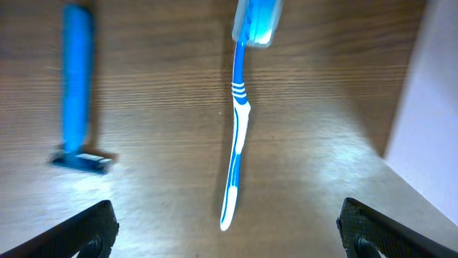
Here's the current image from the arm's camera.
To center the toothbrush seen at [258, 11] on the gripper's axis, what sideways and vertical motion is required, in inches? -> right 0.7 in / up 2.9 in
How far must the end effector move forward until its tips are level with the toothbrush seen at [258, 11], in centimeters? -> 8.3 cm
